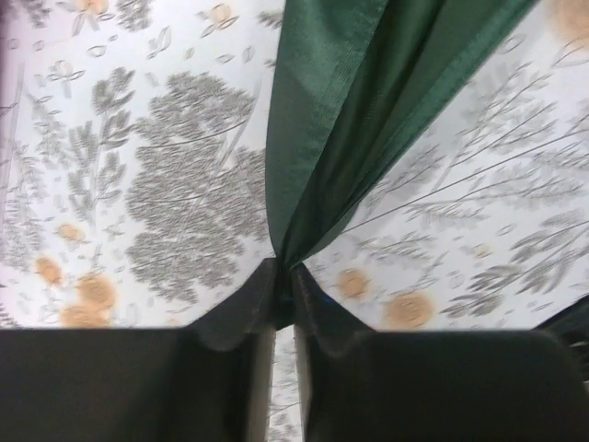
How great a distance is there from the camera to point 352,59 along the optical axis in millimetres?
160

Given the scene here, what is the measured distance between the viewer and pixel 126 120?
0.199m

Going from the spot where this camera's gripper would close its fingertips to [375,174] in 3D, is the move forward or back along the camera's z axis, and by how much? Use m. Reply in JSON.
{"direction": "forward", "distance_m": 0.033}

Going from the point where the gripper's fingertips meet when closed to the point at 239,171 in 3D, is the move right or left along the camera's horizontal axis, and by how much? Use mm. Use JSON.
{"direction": "left", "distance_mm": 25}

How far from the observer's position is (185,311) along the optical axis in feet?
0.847

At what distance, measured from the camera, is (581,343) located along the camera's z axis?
21.2 cm

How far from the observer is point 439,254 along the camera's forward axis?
0.202 meters

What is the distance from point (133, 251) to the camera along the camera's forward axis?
9.52 inches

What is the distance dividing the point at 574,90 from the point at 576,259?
0.289 feet

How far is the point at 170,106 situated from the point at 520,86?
16.9cm

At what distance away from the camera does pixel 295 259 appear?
15.7cm

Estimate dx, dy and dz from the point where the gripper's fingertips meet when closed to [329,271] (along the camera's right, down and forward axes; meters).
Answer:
(0.027, 0.011, 0.071)

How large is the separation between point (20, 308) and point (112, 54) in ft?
0.745

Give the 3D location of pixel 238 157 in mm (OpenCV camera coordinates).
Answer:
(-26, -37, 197)

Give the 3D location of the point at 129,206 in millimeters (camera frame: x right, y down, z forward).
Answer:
(-99, -11, 225)

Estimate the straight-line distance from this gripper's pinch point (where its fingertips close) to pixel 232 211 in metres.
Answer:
0.076

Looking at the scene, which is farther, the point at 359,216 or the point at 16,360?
the point at 359,216

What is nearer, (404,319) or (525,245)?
(525,245)

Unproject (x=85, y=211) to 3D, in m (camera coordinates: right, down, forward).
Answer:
(-0.132, -0.008, 0.234)

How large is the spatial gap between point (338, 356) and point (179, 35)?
0.591 ft

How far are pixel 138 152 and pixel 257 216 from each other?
0.078 meters

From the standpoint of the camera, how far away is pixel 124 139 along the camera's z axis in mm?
205

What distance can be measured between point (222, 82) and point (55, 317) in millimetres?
238

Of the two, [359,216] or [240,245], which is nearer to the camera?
[359,216]

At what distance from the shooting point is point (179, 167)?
8.14 inches

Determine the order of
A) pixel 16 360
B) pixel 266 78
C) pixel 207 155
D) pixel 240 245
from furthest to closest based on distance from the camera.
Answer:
pixel 240 245 → pixel 207 155 → pixel 266 78 → pixel 16 360

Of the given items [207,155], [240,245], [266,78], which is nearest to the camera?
[266,78]
